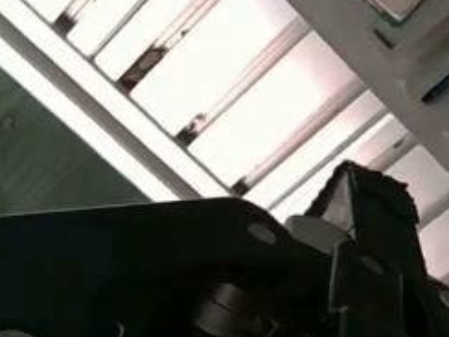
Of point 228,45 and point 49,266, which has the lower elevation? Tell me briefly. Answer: The one that's lower is point 228,45.
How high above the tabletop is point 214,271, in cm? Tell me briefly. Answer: Relative to the tabletop, the height of point 214,271 is 26.8 cm.
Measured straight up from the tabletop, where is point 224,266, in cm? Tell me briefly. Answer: Relative to the tabletop, the height of point 224,266 is 26.7 cm.
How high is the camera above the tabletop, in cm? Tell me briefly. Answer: The lens's height over the tabletop is 35.7 cm.
